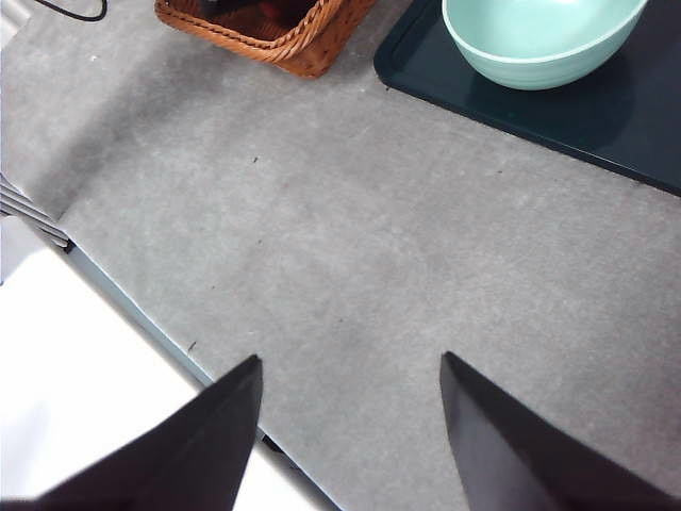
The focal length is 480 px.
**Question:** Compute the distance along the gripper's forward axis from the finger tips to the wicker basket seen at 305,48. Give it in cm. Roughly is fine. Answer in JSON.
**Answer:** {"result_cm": 28}

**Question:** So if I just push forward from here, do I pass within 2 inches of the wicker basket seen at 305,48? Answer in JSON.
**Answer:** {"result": false}

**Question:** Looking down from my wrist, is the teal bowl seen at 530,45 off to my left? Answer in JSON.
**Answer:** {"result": false}

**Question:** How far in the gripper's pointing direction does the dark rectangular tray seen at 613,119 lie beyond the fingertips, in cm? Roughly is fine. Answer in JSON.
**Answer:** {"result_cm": 20}

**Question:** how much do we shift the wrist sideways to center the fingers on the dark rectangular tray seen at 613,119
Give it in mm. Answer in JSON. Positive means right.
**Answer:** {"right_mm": 164}

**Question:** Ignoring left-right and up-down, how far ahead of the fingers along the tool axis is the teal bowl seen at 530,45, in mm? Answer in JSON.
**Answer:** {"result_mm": 266}

